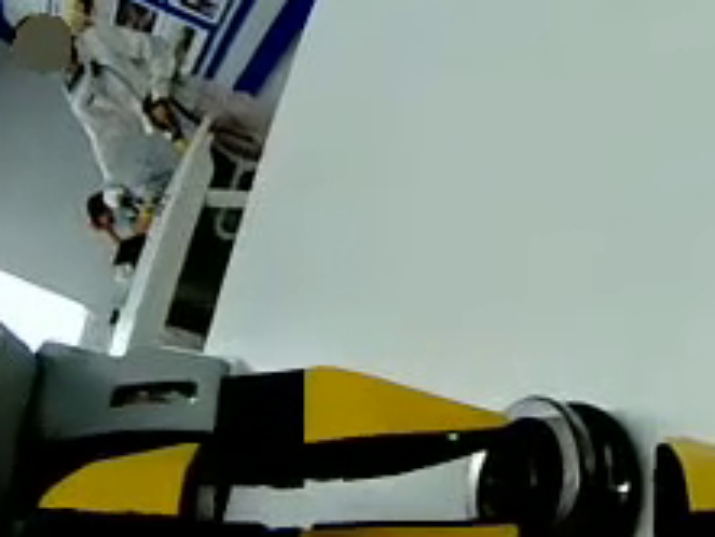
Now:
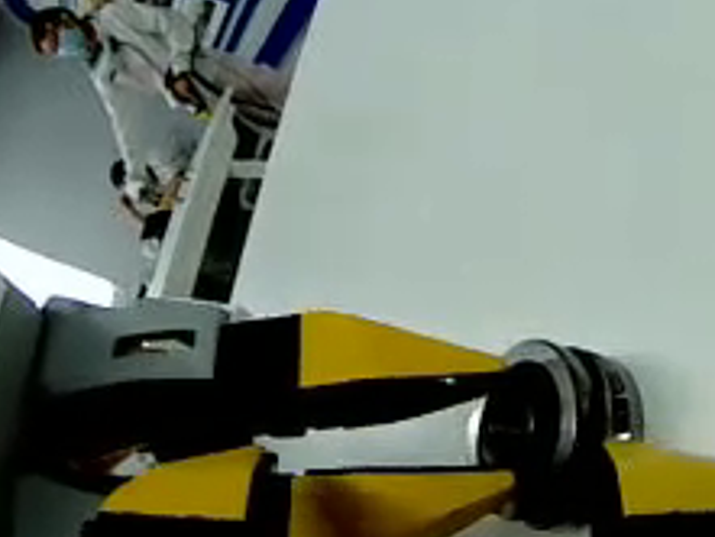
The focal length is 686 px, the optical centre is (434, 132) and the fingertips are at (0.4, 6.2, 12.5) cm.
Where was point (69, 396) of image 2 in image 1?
[64, 443]
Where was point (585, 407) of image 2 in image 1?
[588, 462]
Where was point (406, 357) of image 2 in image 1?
[409, 413]
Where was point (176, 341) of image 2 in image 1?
[176, 392]
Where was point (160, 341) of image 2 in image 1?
[159, 391]
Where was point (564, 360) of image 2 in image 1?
[565, 416]
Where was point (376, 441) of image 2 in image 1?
[376, 494]
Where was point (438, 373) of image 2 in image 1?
[441, 429]
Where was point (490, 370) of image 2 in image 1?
[491, 426]
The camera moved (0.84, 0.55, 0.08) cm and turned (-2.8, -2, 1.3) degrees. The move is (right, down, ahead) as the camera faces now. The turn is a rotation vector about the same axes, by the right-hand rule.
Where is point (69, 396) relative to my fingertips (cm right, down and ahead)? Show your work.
Match in image 1: (64, 443)
Lens distortion: significant, but it mostly cancels in the depth
Without the rotation = (64, 443) rotated by (2.8, 2, -1.3) degrees = (108, 406)
Shift in x = 108 - 69 = 39 px
Pixels from centre = 108 - 434 = -326 px
Depth = (focal length * move right - pixels from centre * move ahead) / shift = (686 * 0.84 - (-326) * 0.08) / 39 = (576.24 - (-26.08)) / 39 = 602.32 / 39 = 15.4 cm
Right of the camera ≈ -9.7 cm
Down from the camera ≈ 7.0 cm
Offset = (right, down, depth) - fingertips = (-9.7, 7.0, 15.4) - (0.4, 6.2, 12.5) = (-10.1, 0.8, 2.9) cm
Is that point where the fingertips would close? no
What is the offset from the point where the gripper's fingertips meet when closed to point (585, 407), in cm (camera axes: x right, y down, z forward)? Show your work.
Match in image 1: (588, 462)
Lens distortion: too large to triangulate
Depth by eye ≈ 12.7 cm
Right of the camera ≈ 3.0 cm
Down from the camera ≈ 5.5 cm
Offset = (right, down, depth) - fingertips = (3.0, 5.5, 12.7) - (0.4, 6.2, 12.5) = (2.6, -0.7, 0.2) cm
Is that point where the fingertips would close? maybe
